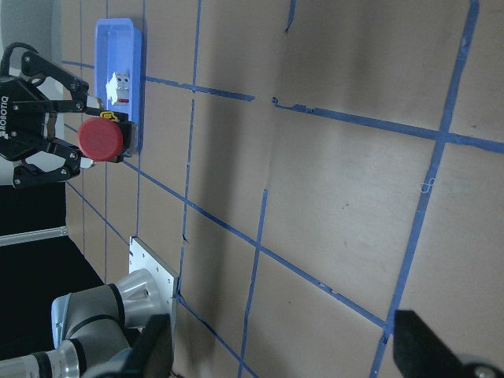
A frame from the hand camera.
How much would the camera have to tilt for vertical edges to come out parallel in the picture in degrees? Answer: 40
